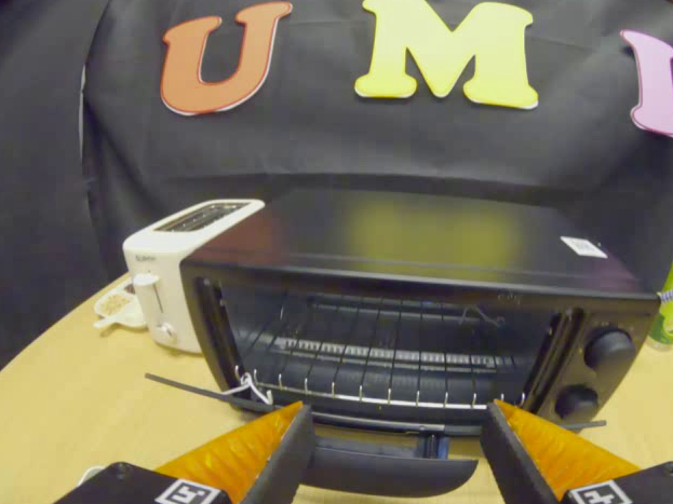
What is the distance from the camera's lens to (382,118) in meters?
0.605

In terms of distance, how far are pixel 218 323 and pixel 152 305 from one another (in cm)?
15.8

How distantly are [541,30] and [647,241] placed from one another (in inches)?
23.72

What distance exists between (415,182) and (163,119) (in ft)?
1.922

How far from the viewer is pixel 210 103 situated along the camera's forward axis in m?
0.640

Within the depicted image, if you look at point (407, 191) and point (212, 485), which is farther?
point (407, 191)

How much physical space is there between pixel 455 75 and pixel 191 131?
1.802ft

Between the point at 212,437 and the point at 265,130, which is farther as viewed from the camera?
the point at 265,130

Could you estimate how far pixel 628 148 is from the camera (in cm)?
49.9

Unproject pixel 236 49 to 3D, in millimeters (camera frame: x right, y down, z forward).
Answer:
(-246, -506, 609)

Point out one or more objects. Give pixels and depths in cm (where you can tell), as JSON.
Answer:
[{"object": "wooden tabletop", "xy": [58, 410]}, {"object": "white toaster", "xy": [169, 273], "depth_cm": 34.6}, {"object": "black toaster oven", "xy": [416, 313]}, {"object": "wire rack", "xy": [384, 357]}]

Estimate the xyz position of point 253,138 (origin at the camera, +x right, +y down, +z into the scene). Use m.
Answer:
(-0.173, -0.257, 0.646)

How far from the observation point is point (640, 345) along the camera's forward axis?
6.31 inches

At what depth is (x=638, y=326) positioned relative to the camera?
156 millimetres

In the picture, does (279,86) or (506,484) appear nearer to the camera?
(506,484)

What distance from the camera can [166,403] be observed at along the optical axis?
31.8cm

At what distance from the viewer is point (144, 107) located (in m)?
0.661

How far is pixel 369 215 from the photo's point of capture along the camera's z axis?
309 millimetres
